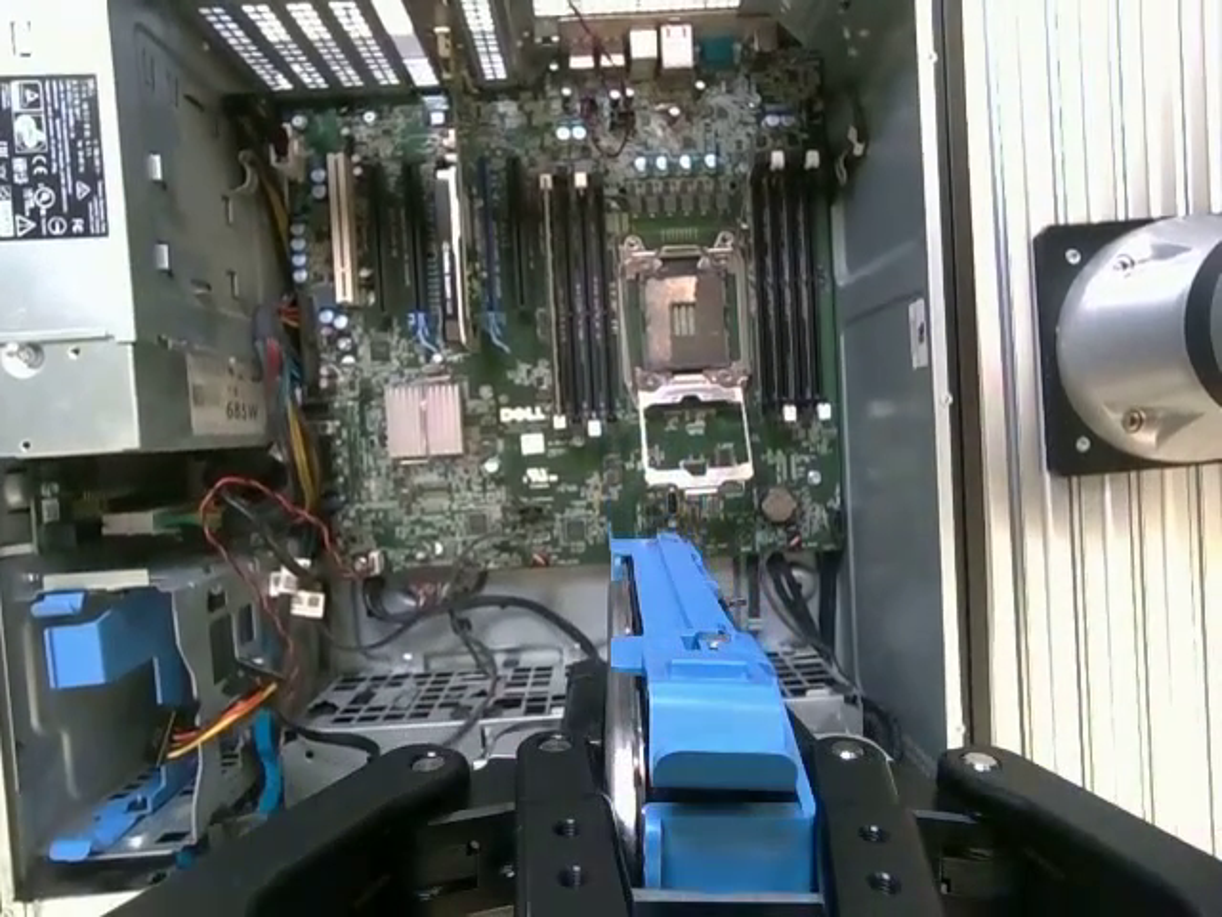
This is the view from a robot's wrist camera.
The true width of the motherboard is 314 mm.
